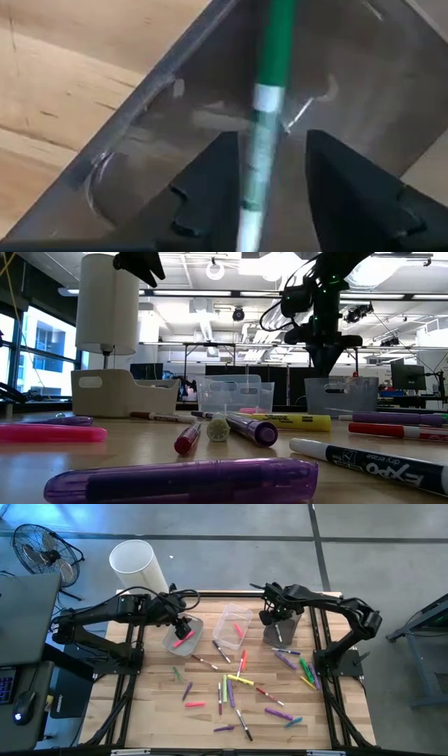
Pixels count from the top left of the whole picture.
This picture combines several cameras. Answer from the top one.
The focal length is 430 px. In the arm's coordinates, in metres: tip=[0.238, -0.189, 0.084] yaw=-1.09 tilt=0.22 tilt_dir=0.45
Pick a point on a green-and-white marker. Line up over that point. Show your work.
Green-and-white marker: at (262, 122)
Going straight down, the gripper lands at: (256, 90)
Offset right in the image ≈ 0.002 m
Offset up in the image ≈ -0.015 m
Image right, in the arm's axes = (cos(yaw), sin(yaw)) = (cos(-1.09), sin(-1.09)) = (0.462, -0.887)
Image up, in the arm's axes = (-sin(yaw), cos(yaw)) = (0.887, 0.462)
Move = offset right × image right + offset up × image up = 0.002 × (0.462, -0.887) + (-0.015) × (0.887, 0.462) = (-0.012, -0.009) m
New position = tip + move = (0.238, -0.189) + (-0.012, -0.009) = (0.226, -0.198) m
Distance to move = √((-0.012)² + (-0.009)²) = 0.015 m
Lined up before the move (within 0.02 m)? 0.015 < 0.02, so yes
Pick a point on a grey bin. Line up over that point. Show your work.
Grey bin: at (386, 73)
Going straight down, the gripper lands at: (256, 90)
Offset right in the image ≈ 0.063 m
Offset up in the image ≈ 0.006 m
Image right, in the arm's axes = (cos(yaw), sin(yaw)) = (cos(-1.09), sin(-1.09)) = (0.462, -0.887)
Image up, in the arm's axes = (-sin(yaw), cos(yaw)) = (0.887, 0.462)
Move = offset right × image right + offset up × image up = 0.063 × (0.462, -0.887) + 0.006 × (0.887, 0.462) = (0.034, -0.053) m
New position = tip + move = (0.238, -0.189) + (0.034, -0.053) = (0.272, -0.242) m
Distance to move = √(0.034² + (-0.053)²) = 0.063 m
Lined up before the move (within 0.02 m)? 0.063 ≥ 0.02, so no
